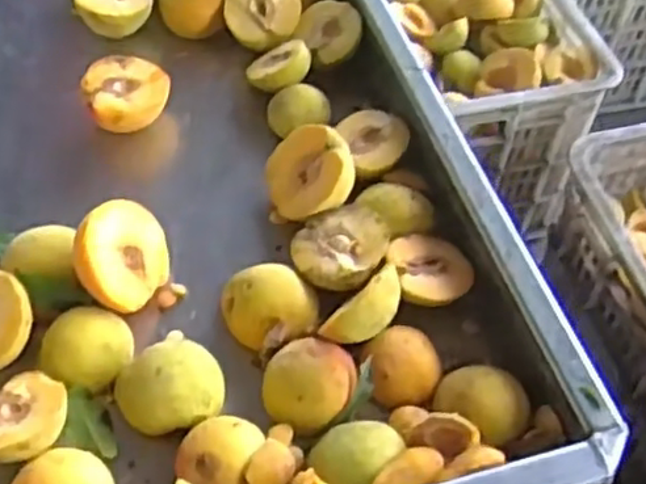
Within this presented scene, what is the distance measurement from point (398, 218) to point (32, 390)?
259mm

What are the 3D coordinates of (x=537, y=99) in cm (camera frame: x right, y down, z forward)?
(22.8, -15.3, 87.9)

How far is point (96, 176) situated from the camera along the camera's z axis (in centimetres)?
61.9

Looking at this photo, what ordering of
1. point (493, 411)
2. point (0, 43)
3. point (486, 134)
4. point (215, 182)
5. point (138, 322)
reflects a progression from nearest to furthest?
point (493, 411), point (138, 322), point (215, 182), point (0, 43), point (486, 134)

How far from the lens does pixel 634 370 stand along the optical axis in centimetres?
80.7

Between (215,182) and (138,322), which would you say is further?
(215,182)

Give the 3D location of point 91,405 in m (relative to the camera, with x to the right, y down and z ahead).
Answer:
(-0.145, 0.102, 0.506)

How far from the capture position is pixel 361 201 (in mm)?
575

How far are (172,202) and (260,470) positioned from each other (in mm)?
231

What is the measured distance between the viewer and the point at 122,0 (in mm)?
692

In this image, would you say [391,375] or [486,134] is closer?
[391,375]

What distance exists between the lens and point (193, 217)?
600mm

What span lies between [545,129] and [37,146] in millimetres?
564

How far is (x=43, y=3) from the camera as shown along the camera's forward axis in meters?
0.75

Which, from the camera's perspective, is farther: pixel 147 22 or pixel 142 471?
pixel 147 22

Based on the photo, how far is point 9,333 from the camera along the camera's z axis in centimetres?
49.7

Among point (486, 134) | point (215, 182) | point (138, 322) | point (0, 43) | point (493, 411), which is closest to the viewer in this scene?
point (493, 411)

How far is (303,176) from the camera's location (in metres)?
0.58

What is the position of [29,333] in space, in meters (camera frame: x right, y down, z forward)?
(-0.185, 0.058, 0.510)

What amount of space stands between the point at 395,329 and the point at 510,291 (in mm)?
75

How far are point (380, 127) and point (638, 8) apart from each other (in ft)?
2.07

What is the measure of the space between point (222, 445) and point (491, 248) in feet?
0.68

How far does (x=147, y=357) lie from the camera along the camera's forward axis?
491mm
